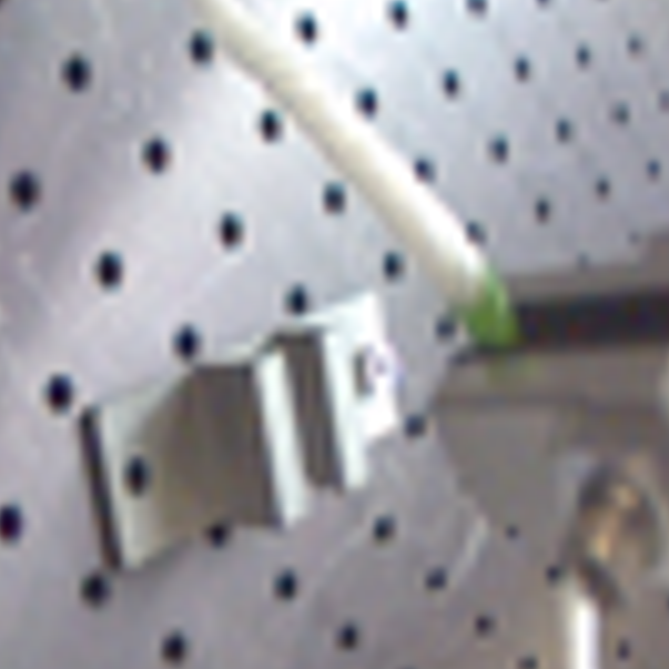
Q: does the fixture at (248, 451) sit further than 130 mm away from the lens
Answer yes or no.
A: Yes.
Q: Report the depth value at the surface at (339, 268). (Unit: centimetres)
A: The camera is 28.4 cm from the surface at (339, 268).
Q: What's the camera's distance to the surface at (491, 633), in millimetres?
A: Looks like 323 mm.
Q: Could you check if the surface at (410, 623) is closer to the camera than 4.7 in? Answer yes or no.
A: No.
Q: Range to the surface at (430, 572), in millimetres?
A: It's 311 mm away.
